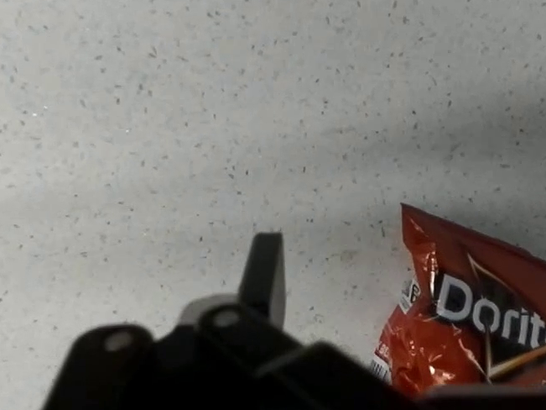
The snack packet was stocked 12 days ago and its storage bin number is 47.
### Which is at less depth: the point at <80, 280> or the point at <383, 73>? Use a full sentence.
Depth-wise, of the point at <80, 280> and the point at <383, 73>, the nearer is the point at <383, 73>.

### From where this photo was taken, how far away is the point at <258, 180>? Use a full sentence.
The camera is separated from the point at <258, 180> by 0.328 m.

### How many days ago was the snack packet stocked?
The snack packet was stocked 12 days ago.

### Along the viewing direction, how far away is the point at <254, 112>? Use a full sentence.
The z-distance from the camera to the point at <254, 112> is 0.317 m.

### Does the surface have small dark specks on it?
Yes, it does.

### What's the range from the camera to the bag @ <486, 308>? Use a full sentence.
The estimated depth of the bag @ <486, 308> from the camera is 0.290 m.

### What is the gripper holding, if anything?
Nothing.

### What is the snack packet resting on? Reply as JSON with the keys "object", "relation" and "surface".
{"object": "snack packet", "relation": "on", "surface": "light speckled surface"}

